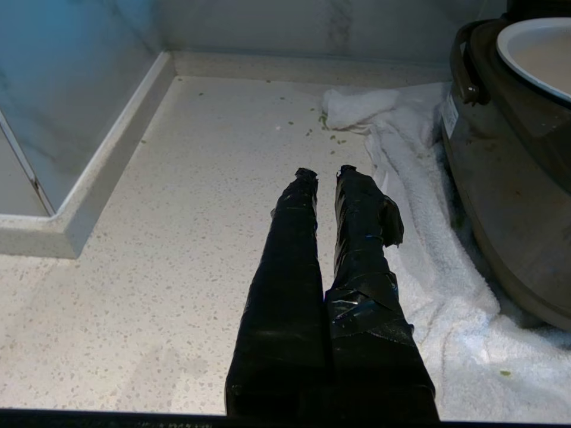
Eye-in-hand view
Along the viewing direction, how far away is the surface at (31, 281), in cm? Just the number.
35.1
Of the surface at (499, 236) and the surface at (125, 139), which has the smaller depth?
surface at (499, 236)
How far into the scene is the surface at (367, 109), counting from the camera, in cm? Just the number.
54.8
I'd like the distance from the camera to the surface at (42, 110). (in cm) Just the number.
32.5
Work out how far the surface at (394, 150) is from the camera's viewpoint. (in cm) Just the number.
49.4
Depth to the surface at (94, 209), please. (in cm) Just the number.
39.7
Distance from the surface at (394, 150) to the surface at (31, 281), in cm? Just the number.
42.0
